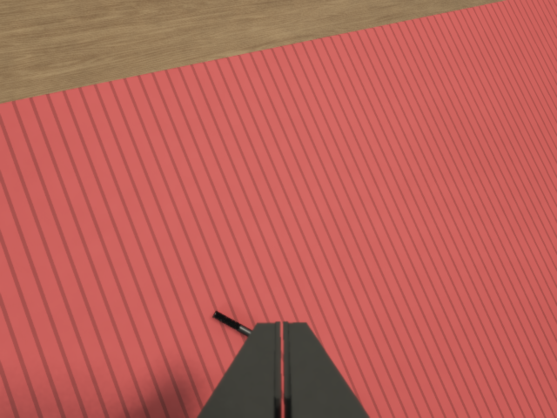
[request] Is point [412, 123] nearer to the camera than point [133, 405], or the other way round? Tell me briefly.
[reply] Point [133, 405] is closer to the camera.
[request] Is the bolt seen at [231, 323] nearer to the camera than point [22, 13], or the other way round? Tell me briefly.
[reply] The bolt seen at [231, 323] is closer to the camera.
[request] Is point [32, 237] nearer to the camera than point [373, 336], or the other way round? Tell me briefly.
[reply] Point [32, 237] is closer to the camera.
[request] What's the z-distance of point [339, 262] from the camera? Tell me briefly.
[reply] 9.0 inches or so.
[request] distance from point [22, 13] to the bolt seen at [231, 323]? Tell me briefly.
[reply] Around 44.3 inches.
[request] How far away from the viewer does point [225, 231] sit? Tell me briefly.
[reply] Its depth is about 8.3 inches.
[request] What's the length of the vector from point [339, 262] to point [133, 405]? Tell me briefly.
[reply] Roughly 6.1 inches in a straight line.
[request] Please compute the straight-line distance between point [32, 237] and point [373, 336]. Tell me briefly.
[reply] roughly 9.0 inches
